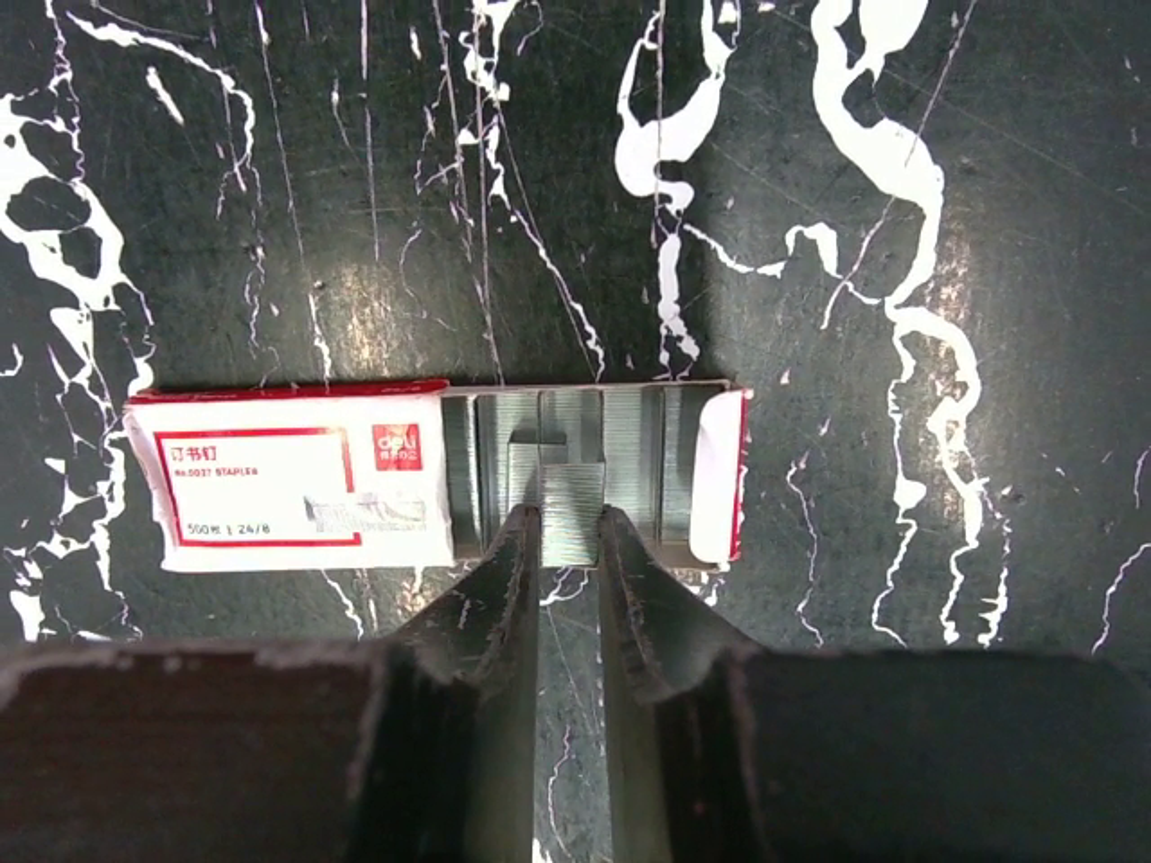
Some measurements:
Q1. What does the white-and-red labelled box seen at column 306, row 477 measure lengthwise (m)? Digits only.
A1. 0.065

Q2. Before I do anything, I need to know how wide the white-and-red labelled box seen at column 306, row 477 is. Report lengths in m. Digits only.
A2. 0.039

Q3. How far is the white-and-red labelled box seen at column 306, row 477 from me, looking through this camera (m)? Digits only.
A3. 0.149

